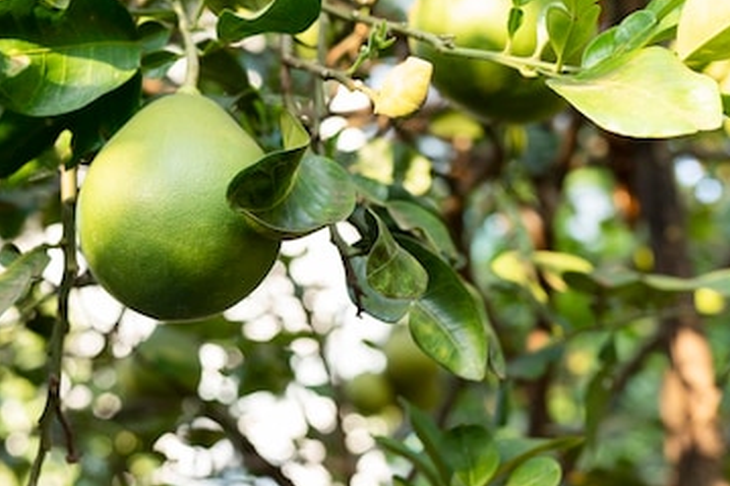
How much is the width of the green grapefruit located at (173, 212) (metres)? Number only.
0.110

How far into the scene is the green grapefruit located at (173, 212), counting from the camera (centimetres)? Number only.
104.8

